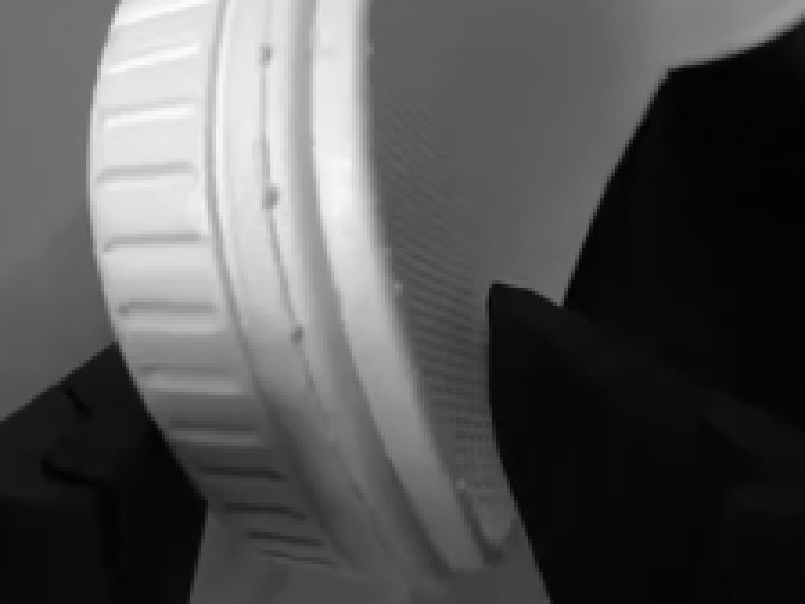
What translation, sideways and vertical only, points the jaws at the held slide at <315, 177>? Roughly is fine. Slide 1 cm to the left and 3 cm up.
